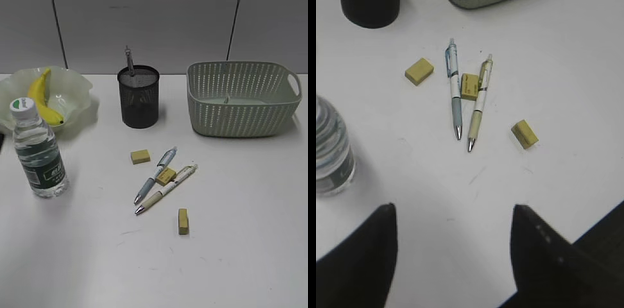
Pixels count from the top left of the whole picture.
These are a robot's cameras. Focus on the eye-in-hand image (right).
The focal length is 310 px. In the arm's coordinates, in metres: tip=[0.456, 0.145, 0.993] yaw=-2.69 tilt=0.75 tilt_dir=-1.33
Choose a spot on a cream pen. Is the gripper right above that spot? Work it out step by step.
Cream pen: pixel (478, 104)
Spot straight below the gripper: (409, 250)
Offset right in the picture ≈ 0.077 m
Offset up in the picture ≈ 0.175 m
Picture right, in the arm's axes = (cos(yaw), sin(yaw)) = (cos(-2.69), sin(-2.69)) = (-0.900, -0.436)
Picture up, in the arm's axes = (-sin(yaw), cos(yaw)) = (0.436, -0.900)
Move = offset right × picture right + offset up × picture up = 0.077 × (-0.900, -0.436) + 0.175 × (0.436, -0.900) = (0.007, -0.191) m
Goal = tip + move = (0.456, 0.145) + (0.007, -0.191) = (0.463, -0.046) m
Length of the move = √(0.007² + (-0.191)²) = 0.191 m
Lined up (within 0.02 m)? 0.191 ≥ 0.02, so no
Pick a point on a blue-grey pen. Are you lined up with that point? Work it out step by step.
Blue-grey pen: pixel (453, 90)
Spot straight below the gripper: (409, 250)
Offset right in the picture ≈ 0.046 m
Offset up in the picture ≈ 0.192 m
Picture right, in the arm's axes = (cos(yaw), sin(yaw)) = (cos(-2.69), sin(-2.69)) = (-0.900, -0.436)
Picture up, in the arm's axes = (-sin(yaw), cos(yaw)) = (0.436, -0.900)
Move = offset right × picture right + offset up × picture up = 0.046 × (-0.900, -0.436) + 0.192 × (0.436, -0.900) = (0.042, -0.193) m
Goal = tip + move = (0.456, 0.145) + (0.042, -0.193) = (0.498, -0.048) m
Length of the move = √(0.042² + (-0.193)²) = 0.198 m
Lined up (within 0.02 m)? 0.198 ≥ 0.02, so no
